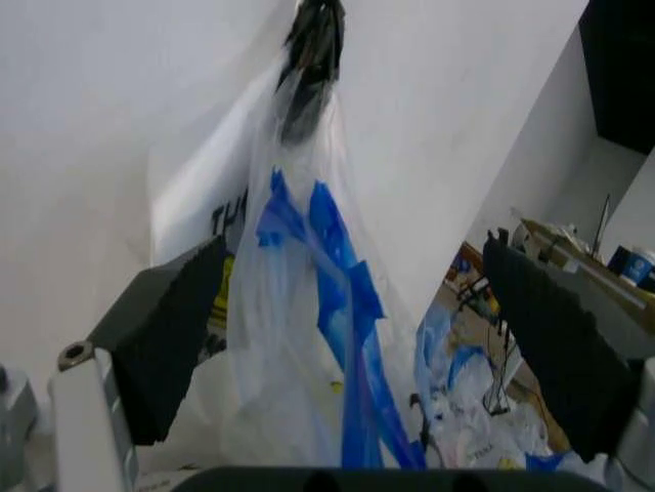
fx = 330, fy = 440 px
<question>Determine the distance from the surface at [288, 34] to the surface at [415, 42]. Use cm.</question>
<answer>18.0 cm</answer>
<question>For this photo, is the surface at [415, 42] or the surface at [123, 104] closer to the camera?</question>
<answer>the surface at [123, 104]</answer>
<question>Which sits closer to the camera, the surface at [50, 31] or the surface at [288, 34], in this frame?</question>
<answer>the surface at [50, 31]</answer>
<question>Tell me how far it is between the surface at [123, 104] and the surface at [38, 114]. Use cm.</question>
<answer>5.4 cm</answer>
<question>In the actual world, the surface at [115, 89] is how far from the surface at [521, 447]? Use cm.</question>
<answer>100.4 cm</answer>
<question>Can you tell how far the surface at [38, 114] is from the camera? Use cm.</question>
<answer>23.7 cm</answer>
<question>What distance is the surface at [115, 89] from the camera at? Use cm.</question>
<answer>25.8 cm</answer>
<question>Does the surface at [521, 447] sit beyond the 40 cm mark from the camera?</question>
<answer>yes</answer>
